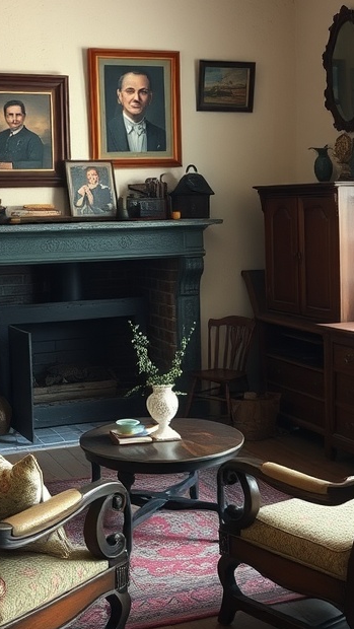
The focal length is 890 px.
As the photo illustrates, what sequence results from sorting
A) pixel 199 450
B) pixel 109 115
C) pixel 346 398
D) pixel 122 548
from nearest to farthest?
pixel 122 548, pixel 199 450, pixel 346 398, pixel 109 115

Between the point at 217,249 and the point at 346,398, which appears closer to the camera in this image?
the point at 346,398

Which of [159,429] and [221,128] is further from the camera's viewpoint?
[221,128]

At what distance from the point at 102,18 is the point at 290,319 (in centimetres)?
243

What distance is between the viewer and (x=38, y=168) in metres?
5.98

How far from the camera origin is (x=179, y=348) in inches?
253

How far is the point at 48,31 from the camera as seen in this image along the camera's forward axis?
234 inches

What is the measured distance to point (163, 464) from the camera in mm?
3730

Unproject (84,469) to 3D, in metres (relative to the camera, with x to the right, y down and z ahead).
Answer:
(-0.55, 0.91, 5.31)

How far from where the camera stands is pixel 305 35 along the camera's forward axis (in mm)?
6563

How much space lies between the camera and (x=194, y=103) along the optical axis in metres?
6.43

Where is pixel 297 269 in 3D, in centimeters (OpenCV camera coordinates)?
(79, -30, 587)

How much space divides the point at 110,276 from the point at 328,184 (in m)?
2.05

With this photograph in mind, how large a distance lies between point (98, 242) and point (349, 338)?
1855 mm

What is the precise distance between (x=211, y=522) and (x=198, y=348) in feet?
7.32

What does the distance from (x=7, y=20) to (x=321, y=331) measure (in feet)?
9.45

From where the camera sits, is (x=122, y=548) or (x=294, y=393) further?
(x=294, y=393)

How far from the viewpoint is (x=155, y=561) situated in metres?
3.93

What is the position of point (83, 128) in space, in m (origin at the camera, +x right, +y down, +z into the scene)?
(-0.64, -1.28, 6.10)

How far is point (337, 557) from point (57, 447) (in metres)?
3.20

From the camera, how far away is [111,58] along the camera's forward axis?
6.11 m

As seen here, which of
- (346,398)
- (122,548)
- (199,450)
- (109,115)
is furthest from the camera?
(109,115)

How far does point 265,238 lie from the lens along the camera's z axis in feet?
20.6
